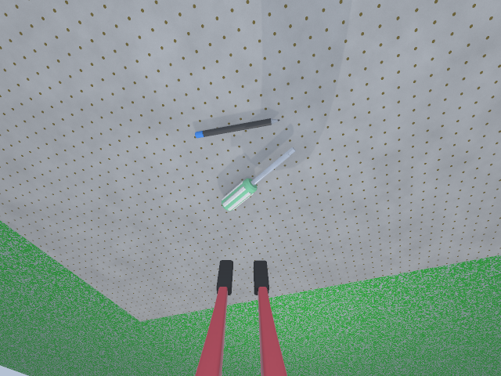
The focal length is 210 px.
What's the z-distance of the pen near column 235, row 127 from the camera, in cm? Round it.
28 centimeters
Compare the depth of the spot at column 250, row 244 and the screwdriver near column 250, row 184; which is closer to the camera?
the screwdriver near column 250, row 184
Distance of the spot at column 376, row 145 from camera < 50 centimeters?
yes
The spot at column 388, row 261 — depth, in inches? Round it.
17 inches
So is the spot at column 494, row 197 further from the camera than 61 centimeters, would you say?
no
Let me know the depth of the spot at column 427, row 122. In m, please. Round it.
0.28 meters
